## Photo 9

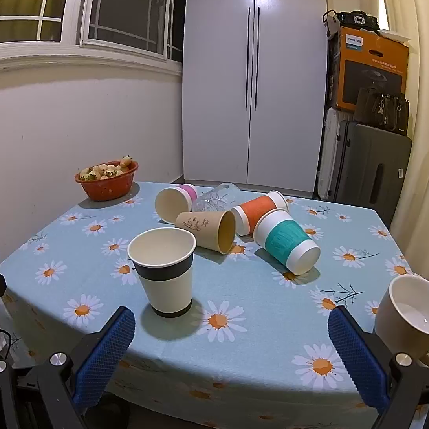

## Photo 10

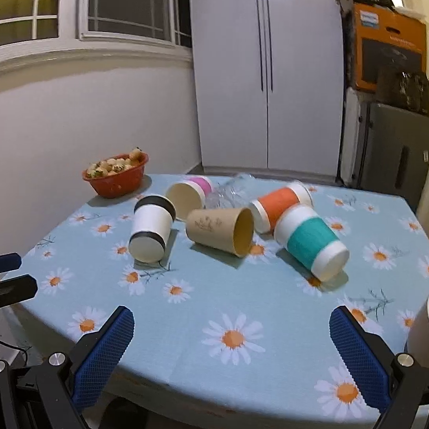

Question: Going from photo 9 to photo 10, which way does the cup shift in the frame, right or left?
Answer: Right.

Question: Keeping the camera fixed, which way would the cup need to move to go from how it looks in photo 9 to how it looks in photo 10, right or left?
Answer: Right.

